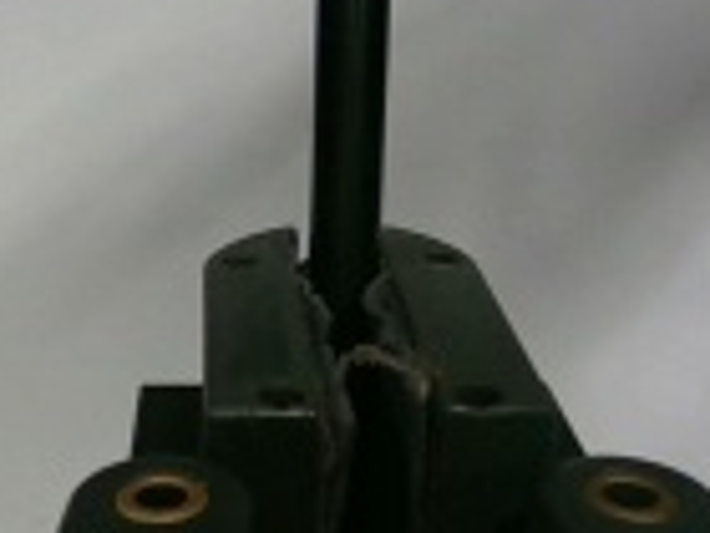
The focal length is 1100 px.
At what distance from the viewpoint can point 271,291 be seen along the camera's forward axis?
9.8cm

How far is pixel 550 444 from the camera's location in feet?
0.264

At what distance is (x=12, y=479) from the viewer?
216 millimetres

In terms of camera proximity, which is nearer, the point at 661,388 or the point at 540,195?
the point at 661,388

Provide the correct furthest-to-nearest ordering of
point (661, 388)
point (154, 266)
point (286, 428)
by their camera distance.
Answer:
point (154, 266), point (661, 388), point (286, 428)

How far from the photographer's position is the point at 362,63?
0.324 ft

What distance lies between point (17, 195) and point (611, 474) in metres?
0.221

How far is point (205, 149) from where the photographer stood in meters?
0.275

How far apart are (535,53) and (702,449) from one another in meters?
0.118

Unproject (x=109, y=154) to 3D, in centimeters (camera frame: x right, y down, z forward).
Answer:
(-6.3, -2.9, 27.8)

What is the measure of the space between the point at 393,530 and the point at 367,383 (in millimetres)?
12

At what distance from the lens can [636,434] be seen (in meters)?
0.211

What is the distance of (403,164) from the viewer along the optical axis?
0.867 feet

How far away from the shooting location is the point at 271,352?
3.44 inches

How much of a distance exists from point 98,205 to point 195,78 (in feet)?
0.161

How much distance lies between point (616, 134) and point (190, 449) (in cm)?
19.6

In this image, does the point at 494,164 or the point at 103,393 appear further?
the point at 494,164

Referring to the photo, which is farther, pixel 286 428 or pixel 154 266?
pixel 154 266

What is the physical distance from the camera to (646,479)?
0.255 feet

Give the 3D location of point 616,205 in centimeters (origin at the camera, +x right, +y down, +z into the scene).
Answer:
(5.6, -1.3, 25.0)

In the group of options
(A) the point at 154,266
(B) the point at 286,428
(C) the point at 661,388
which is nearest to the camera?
(B) the point at 286,428

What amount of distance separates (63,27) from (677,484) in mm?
276

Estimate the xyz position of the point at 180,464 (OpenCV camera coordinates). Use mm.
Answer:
(-12, 14, 75)
